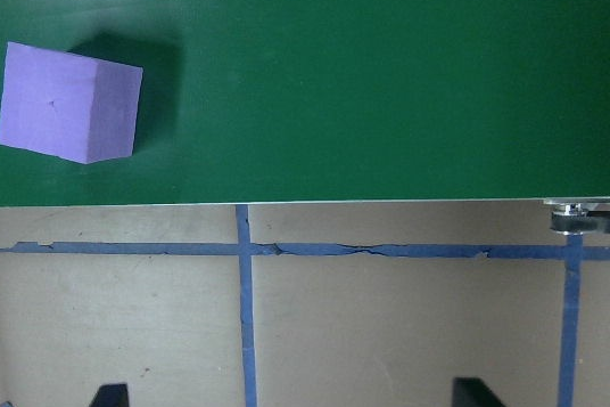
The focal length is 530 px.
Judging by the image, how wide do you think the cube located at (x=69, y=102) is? 8.0cm.
